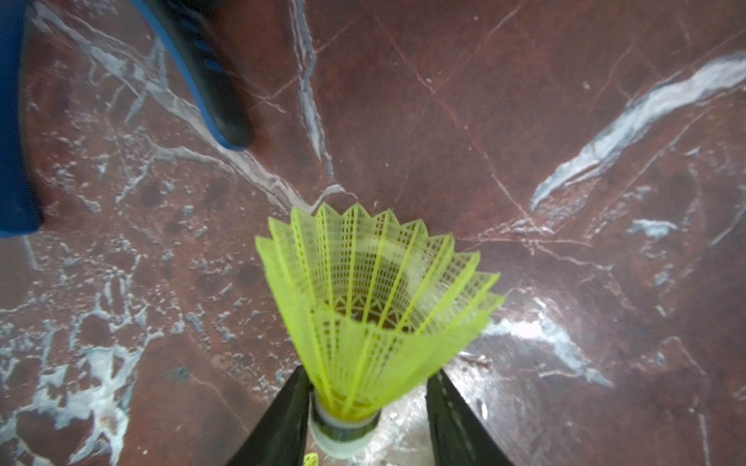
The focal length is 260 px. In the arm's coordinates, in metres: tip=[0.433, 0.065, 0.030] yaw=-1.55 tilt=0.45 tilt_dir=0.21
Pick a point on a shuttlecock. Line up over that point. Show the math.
Shuttlecock: pixel (384, 301)
Going straight down, the gripper lands at: (371, 358)
Error right in the picture ≈ 0.005 m
Error up in the picture ≈ 0.023 m
Picture right, in the arm's axes = (cos(yaw), sin(yaw)) = (cos(-1.55), sin(-1.55)) = (0.021, -1.000)
Picture up, in the arm's axes = (-sin(yaw), cos(yaw)) = (1.000, 0.021)
Move = error right × picture right + error up × picture up = 0.005 × (0.021, -1.000) + 0.023 × (1.000, 0.021) = (0.023, -0.005) m
Goal = tip + move = (0.433, 0.065) + (0.023, -0.005) = (0.456, 0.060) m
Distance to move = √(0.023² + (-0.005)²) = 0.024 m
Lined up before the move (within 0.02 m)? 0.024 ≥ 0.02, so no
